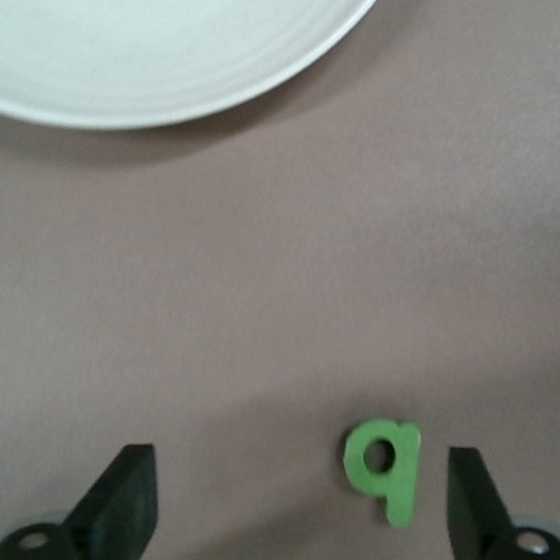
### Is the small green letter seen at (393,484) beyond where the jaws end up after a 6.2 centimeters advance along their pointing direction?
no

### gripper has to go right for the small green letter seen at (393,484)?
yes

